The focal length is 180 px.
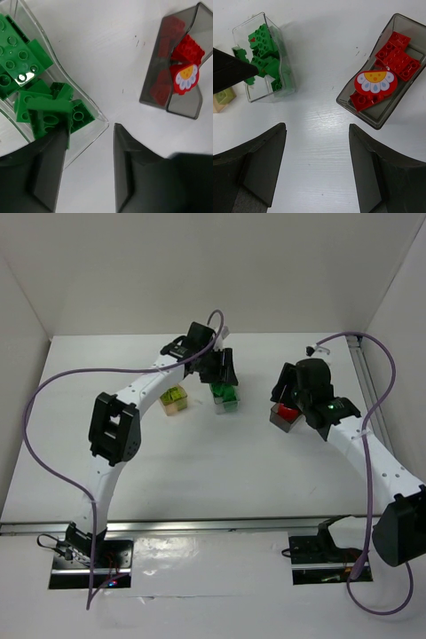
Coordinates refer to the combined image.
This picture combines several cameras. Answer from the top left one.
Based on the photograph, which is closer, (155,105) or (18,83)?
(18,83)

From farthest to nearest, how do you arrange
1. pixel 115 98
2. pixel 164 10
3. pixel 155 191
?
1. pixel 164 10
2. pixel 115 98
3. pixel 155 191

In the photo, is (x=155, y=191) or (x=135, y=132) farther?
(x=135, y=132)

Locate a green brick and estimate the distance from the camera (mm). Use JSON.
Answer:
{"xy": [45, 111], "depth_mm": 123}

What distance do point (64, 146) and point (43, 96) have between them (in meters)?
0.06

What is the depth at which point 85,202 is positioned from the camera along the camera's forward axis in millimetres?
292

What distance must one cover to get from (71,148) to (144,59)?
18.9cm

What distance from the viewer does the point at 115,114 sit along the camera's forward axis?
0.29 m

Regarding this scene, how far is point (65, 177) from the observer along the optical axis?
0.862 feet

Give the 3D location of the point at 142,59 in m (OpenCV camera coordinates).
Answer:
(0.061, -0.078, 0.299)

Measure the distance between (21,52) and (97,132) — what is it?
0.532ft

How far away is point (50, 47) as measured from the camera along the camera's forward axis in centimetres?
21.9

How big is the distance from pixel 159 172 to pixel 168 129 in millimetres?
346

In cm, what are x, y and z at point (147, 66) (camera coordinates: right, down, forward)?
(7.1, -6.9, 30.8)

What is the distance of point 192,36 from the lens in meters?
0.33

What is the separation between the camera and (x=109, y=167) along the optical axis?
30.5 centimetres

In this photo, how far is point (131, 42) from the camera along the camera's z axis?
0.28m

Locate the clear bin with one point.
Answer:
(98, 119)

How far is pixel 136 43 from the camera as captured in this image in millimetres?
286
